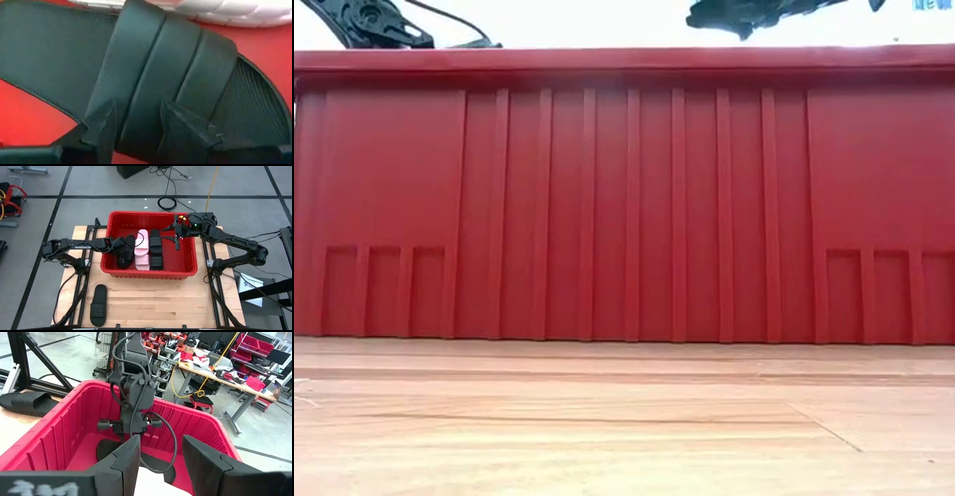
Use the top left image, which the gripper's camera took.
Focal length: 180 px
how much do we translate the arm in the plane at right angles to the fingers to target the black slide located at (106, 77)
I need it in centimeters. Reply in plain English.
About 1.8 centimeters to the left and 1.7 centimeters up.
